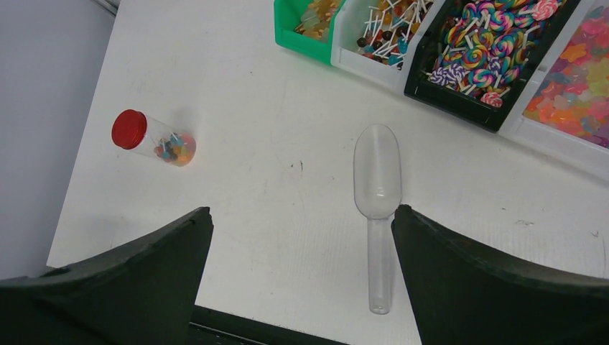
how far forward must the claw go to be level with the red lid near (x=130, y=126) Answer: 28.6 cm.
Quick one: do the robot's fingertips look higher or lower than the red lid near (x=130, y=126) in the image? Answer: In the image, the robot's fingertips appear lower than the red lid near (x=130, y=126).
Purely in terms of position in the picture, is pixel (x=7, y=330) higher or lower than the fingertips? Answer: In the picture, pixel (x=7, y=330) appears lower than the fingertips.
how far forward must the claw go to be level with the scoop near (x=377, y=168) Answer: 19.6 cm.
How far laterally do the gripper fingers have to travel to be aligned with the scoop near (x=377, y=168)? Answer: Probably 10.0 cm to the right.
